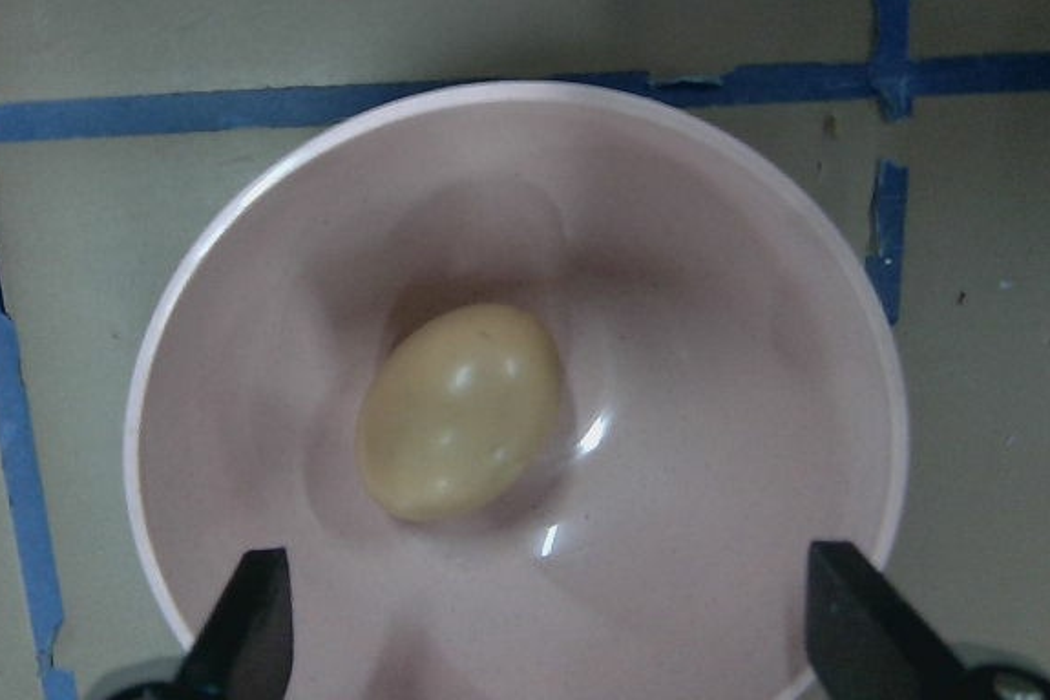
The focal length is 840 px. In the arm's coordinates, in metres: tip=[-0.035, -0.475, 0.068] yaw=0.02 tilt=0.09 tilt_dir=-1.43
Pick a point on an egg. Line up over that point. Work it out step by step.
Egg: pixel (461, 406)
Spot straight below the gripper: (527, 476)
Gap right in the image ~ -0.016 m
Gap up in the image ~ 0.018 m
Image right, in the arm's axes = (cos(yaw), sin(yaw)) = (cos(0.02), sin(0.02)) = (1.000, 0.020)
Image up, in the arm's axes = (-sin(yaw), cos(yaw)) = (-0.020, 1.000)
Move = gap right * image right + gap up * image up = -0.016 * (1.000, 0.020) + 0.018 * (-0.020, 1.000) = (-0.016, 0.018) m
Goal = tip + move = (-0.035, -0.475) + (-0.016, 0.018) = (-0.051, -0.457) m
Distance to move = sqrt((-0.016)**2 + 0.018**2) = 0.024 m
Lined up before the move (within 0.02 m)? 0.024 >= 0.02, so no
